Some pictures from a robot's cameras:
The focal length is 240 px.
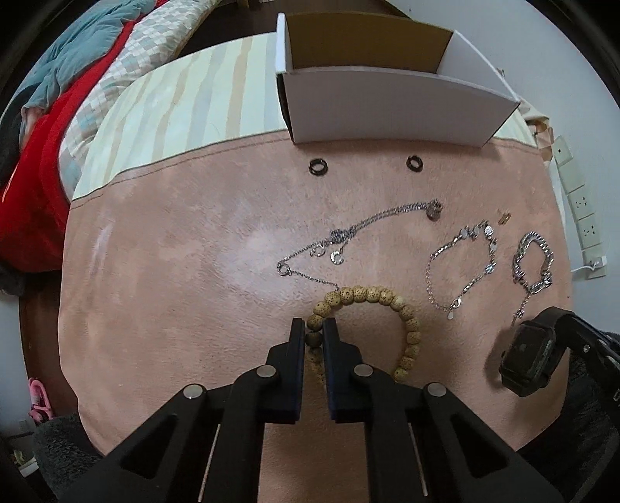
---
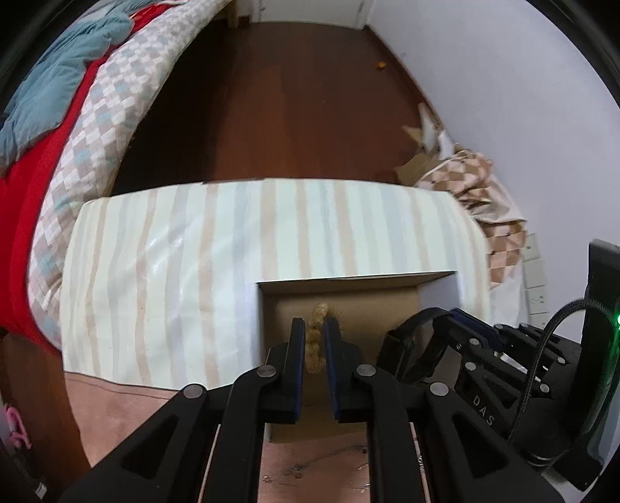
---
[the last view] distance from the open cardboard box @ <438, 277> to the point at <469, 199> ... 490 mm
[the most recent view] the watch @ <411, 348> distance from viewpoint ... 168 mm
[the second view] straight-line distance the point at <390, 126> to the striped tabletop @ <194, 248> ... 1040 mm
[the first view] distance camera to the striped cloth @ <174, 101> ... 193 mm
